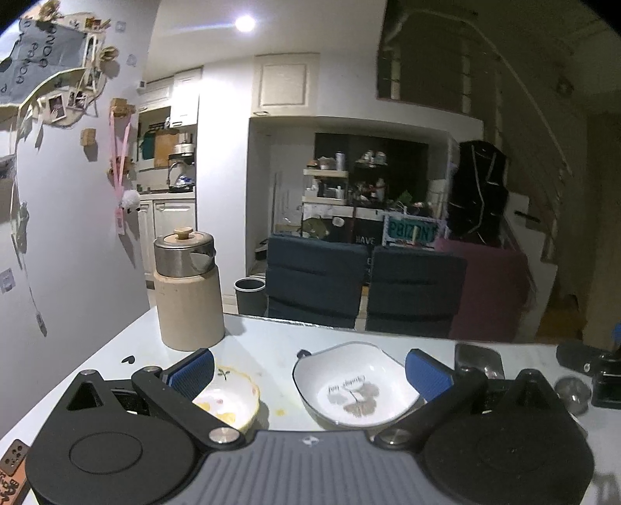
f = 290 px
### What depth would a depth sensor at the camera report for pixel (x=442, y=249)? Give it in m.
Roughly 1.76 m

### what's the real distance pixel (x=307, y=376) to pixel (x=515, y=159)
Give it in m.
Roughly 2.18 m

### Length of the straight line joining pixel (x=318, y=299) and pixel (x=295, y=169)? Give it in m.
Roughly 1.67 m

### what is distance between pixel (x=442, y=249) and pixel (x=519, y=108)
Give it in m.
Roughly 1.33 m

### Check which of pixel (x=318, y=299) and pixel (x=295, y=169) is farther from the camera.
Pixel (x=295, y=169)

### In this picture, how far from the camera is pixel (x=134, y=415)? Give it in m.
Roughly 0.06 m

